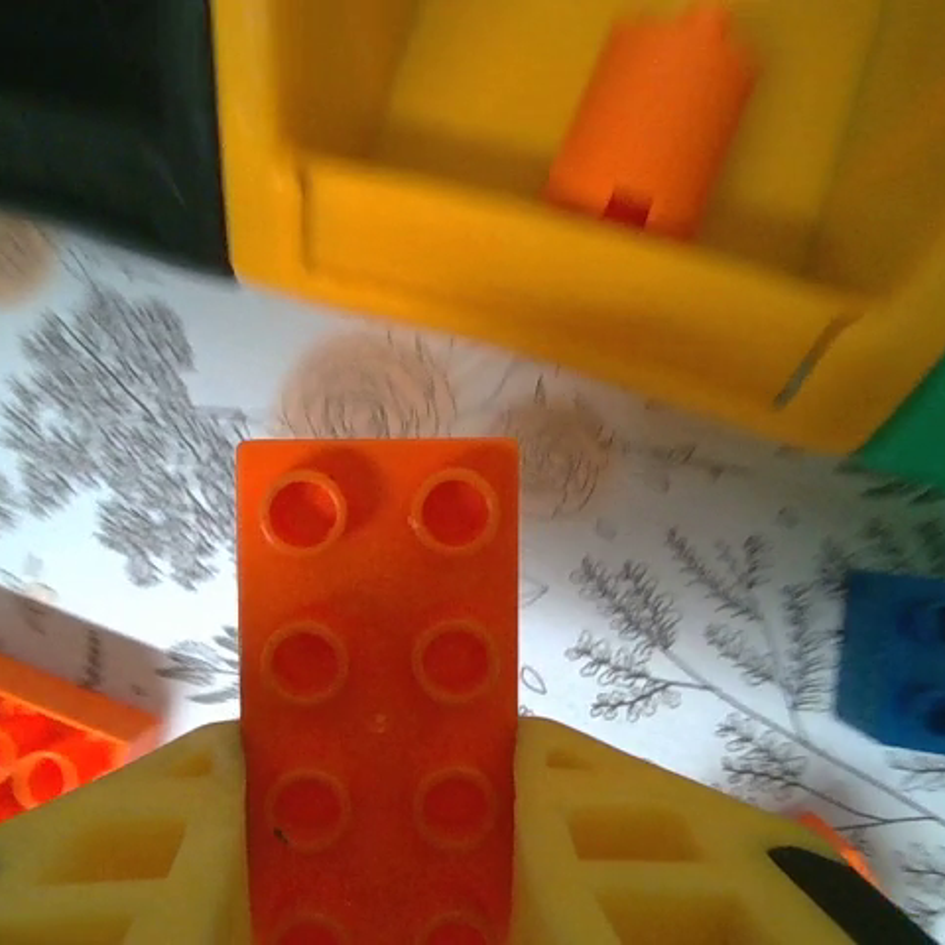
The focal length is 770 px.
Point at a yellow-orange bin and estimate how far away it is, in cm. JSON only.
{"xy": [392, 128], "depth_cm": 17.8}
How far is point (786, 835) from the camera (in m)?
0.065
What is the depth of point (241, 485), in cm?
8.6
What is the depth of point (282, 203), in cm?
13.7
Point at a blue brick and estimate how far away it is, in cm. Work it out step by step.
Pixel: (914, 678)
Endpoints: (910, 748), (929, 579)
Size in pixels = √((929 - 910)² + (748 - 579)²) = 170 px
Actual size ≈ 3.1 cm
Depth = focal length · actual size / size in pixels = 770 · 3.1 / 170 = 14.0 cm
